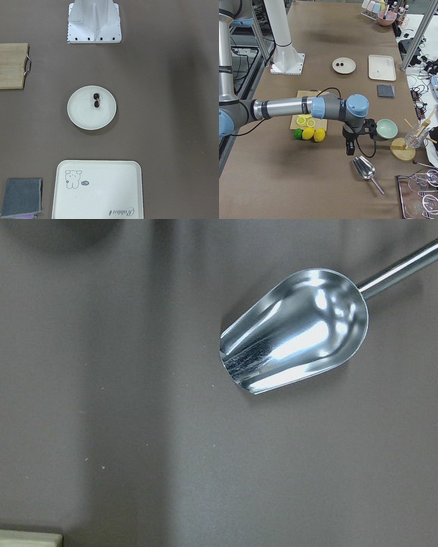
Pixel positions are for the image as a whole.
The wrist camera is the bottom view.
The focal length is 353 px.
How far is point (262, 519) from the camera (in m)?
0.381
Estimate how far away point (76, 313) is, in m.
0.368
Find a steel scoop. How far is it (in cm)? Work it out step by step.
Position in the image: (295, 329)
Opposite edges: (311, 269), (364, 339)
Span in pixels = √((364 − 311)² + (339 − 269)²) = 88 px
Actual span ≈ 8.4 cm
Distance from the camera = focal length × actual span / span in pixels = 353 × 8.4 / 88 = 33.7 cm
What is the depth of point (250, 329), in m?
0.353
